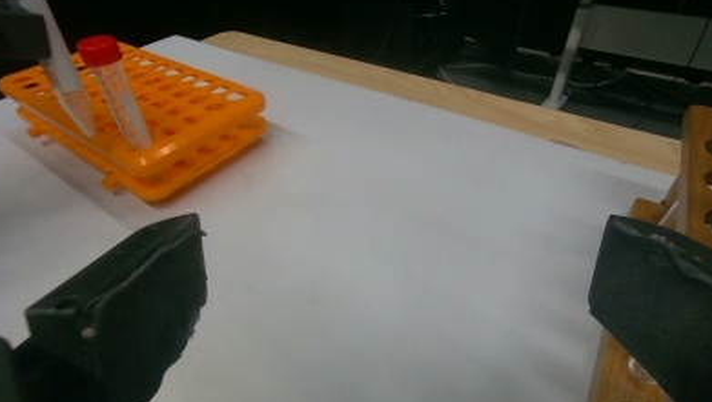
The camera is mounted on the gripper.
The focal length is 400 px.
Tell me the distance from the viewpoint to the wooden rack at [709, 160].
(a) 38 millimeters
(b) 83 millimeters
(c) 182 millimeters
c
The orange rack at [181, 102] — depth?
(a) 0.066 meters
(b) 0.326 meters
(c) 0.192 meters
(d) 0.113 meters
b
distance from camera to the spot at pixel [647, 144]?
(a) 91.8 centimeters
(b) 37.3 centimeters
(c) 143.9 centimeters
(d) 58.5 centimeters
b
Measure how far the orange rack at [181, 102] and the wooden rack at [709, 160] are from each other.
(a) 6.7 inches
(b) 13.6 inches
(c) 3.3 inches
b
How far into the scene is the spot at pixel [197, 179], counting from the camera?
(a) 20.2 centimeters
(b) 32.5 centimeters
b
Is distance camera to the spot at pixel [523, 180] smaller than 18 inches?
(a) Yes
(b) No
a
